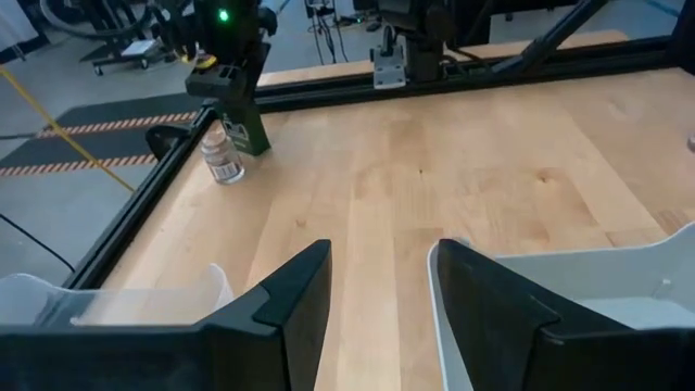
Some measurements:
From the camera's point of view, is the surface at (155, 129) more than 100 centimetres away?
no
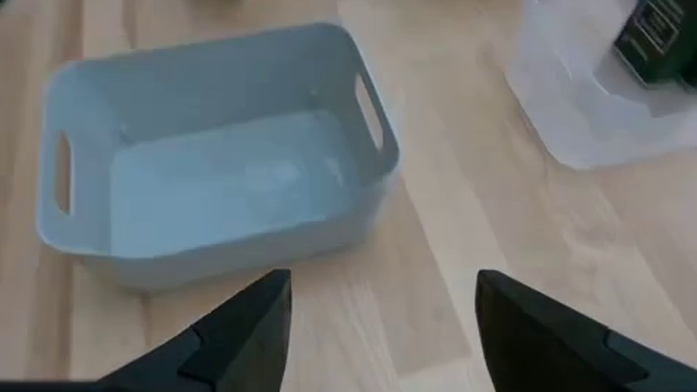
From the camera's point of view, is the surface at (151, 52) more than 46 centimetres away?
no
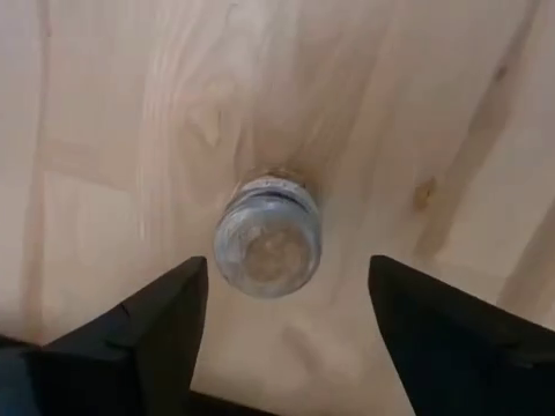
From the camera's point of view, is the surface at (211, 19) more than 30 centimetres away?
no
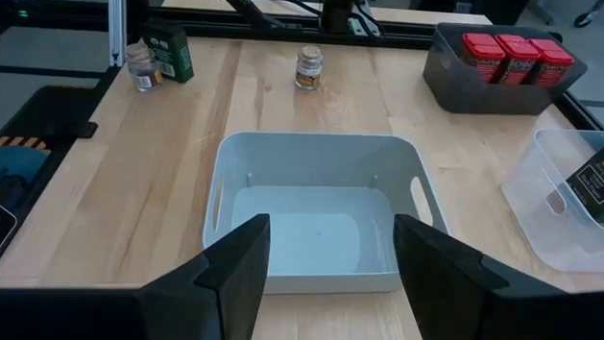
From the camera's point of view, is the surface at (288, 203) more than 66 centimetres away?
no
